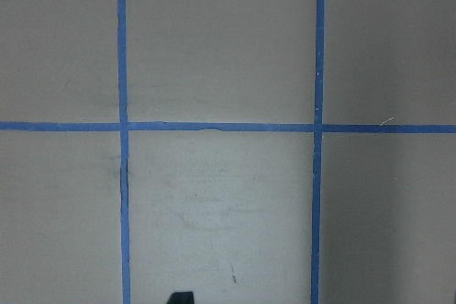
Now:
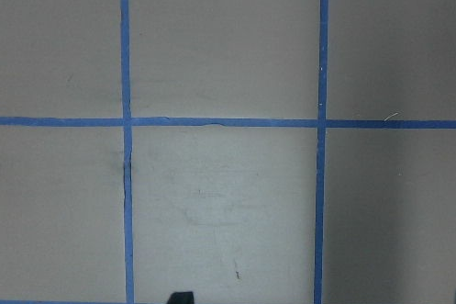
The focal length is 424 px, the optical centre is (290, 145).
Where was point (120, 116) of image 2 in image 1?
[117, 120]
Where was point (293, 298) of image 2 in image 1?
[290, 302]
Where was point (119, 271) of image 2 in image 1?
[116, 276]
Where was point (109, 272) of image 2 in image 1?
[106, 276]
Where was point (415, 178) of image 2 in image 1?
[411, 182]
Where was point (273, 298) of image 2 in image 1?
[270, 303]
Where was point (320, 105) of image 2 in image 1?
[316, 109]
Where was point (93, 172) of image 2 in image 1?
[89, 176]
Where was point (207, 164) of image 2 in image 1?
[204, 169]
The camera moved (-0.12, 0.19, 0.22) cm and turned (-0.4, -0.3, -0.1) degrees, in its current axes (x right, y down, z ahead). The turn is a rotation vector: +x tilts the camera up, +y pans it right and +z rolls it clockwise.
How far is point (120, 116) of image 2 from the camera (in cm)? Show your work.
Match in image 1: (117, 120)
Lens distortion: small
With the camera's turn undone = (117, 120) rotated by (0.4, 0.3, 0.1) degrees = (120, 117)
Parallax in y = 117 - 116 = 1 px, too small to triangulate
Depth by eye ~ 52.6 cm
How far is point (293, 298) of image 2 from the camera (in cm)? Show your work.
Match in image 1: (290, 302)
Lens distortion: small
With the camera's turn undone = (290, 302) rotated by (0.4, 0.3, 0.1) degrees = (292, 299)
Parallax in x = 292 - 293 = -1 px, too small to triangulate
Depth by eye ~ 54.4 cm
